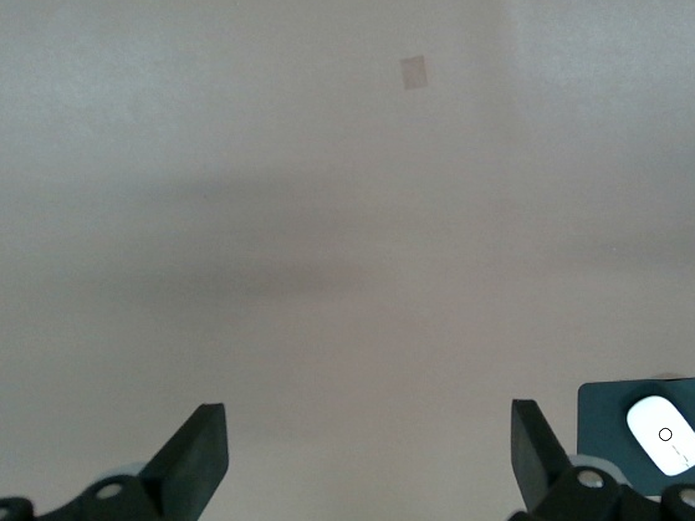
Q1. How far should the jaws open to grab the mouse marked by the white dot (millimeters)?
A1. 58mm.

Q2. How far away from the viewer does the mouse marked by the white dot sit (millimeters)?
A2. 544mm.

